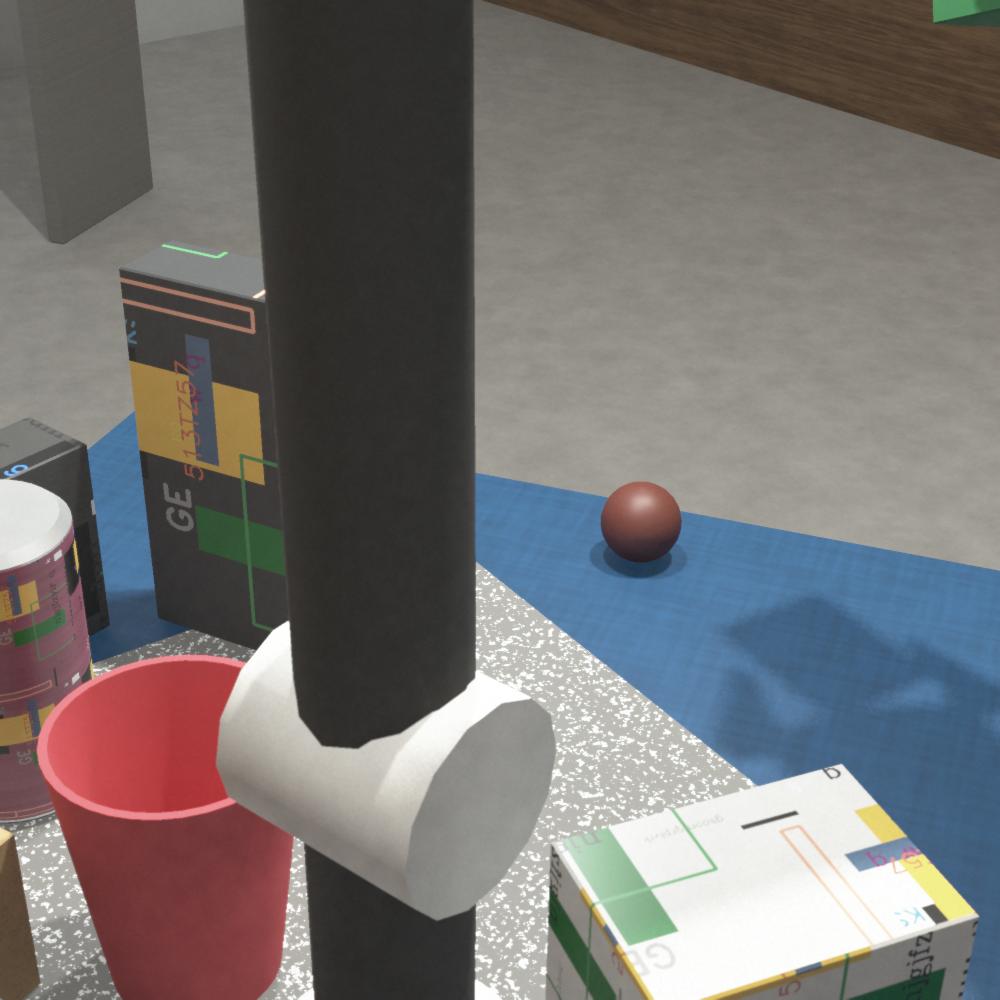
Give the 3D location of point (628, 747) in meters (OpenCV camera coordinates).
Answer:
(0.054, 0.103, 0.700)

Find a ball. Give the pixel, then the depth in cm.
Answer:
(641,521), 80.3 cm

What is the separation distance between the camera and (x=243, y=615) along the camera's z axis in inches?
29.50

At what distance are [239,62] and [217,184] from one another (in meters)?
0.856

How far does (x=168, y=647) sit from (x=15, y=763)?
0.131 metres

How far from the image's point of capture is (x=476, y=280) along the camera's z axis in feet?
9.401

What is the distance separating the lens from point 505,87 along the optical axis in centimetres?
384.8

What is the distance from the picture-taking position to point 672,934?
0.385 meters

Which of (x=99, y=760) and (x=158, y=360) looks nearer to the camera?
(x=99, y=760)

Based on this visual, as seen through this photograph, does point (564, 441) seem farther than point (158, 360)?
Yes

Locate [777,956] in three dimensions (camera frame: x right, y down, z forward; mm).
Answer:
(63, 103, 379)

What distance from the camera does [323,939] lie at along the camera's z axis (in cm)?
47.1

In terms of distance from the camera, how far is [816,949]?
381mm

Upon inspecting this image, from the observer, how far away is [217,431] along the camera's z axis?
70.5 cm

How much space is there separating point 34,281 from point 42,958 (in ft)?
7.855

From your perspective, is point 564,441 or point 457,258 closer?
point 457,258

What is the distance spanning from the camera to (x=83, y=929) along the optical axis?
1.989 ft

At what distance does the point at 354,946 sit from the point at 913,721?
338 mm
